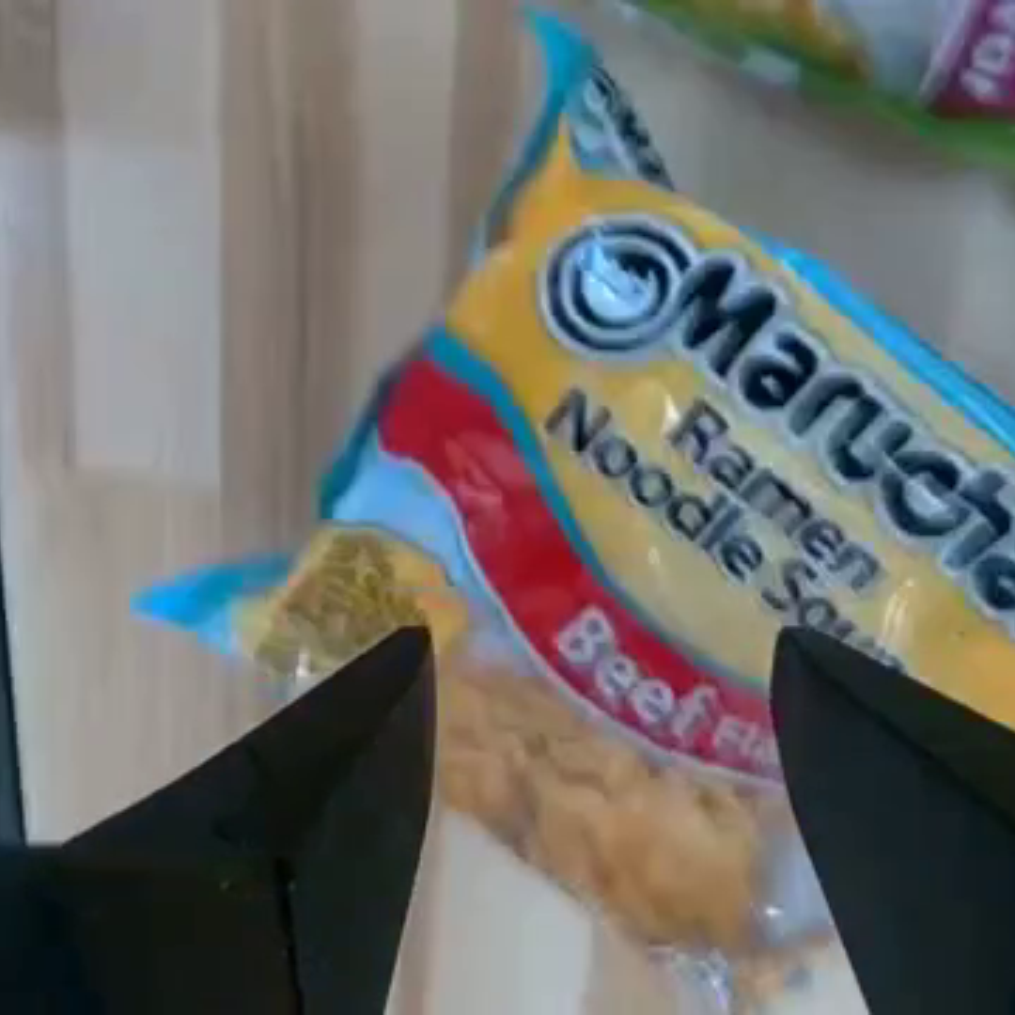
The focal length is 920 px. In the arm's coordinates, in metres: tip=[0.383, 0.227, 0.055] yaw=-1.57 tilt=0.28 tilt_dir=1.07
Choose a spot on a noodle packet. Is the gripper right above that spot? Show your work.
Noodle packet: pixel (672, 463)
Spot straight below the gripper: (639, 620)
Gap right in the image ≈ 0.004 m
Gap up in the image ≈ 0.022 m
Image right, in the arm's axes = (cos(yaw), sin(yaw)) = (cos(-1.57), sin(-1.57)) = (0.001, -1.000)
Image up, in the arm's axes = (-sin(yaw), cos(yaw)) = (1.000, 0.001)
Move = gap right * image right + gap up * image up = 0.004 * (0.001, -1.000) + 0.022 * (1.000, 0.001) = (0.022, -0.004) m
Goal = tip + move = (0.383, 0.227) + (0.022, -0.004) = (0.405, 0.223) m
Distance to move = sqrt(0.022^2 + (-0.004)^2) = 0.022 m
Lined up (within 0.02 m)? 0.022 >= 0.02, so no
